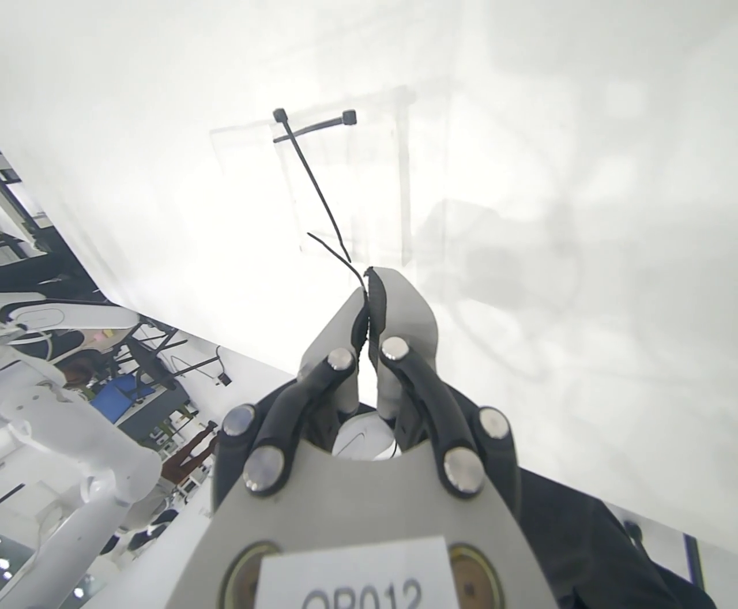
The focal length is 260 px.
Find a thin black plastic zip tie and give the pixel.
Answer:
[351, 267]

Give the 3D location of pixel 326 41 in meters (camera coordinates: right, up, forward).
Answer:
(-0.031, 0.122, 0.128)

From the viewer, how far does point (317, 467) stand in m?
0.058

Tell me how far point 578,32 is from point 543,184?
49mm

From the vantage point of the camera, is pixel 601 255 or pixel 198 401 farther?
pixel 198 401

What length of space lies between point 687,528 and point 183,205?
1.572ft

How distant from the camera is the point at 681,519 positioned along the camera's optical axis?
0.516 feet

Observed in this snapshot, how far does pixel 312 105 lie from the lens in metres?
0.148

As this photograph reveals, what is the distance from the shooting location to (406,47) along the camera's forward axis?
11.3 centimetres

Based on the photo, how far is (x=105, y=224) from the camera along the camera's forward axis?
0.378m

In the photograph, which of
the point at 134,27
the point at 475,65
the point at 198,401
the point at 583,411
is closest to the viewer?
the point at 475,65

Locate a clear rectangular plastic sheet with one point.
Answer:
[403, 172]

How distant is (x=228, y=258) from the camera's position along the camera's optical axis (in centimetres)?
28.1

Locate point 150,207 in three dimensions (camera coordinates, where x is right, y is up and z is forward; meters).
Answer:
(-0.278, 0.091, 0.300)

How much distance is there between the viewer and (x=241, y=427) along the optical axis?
0.221 ft

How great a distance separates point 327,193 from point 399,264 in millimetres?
68

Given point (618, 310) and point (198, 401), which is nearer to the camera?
point (618, 310)

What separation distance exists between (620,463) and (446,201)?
19.4 cm

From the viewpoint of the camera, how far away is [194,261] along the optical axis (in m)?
0.322
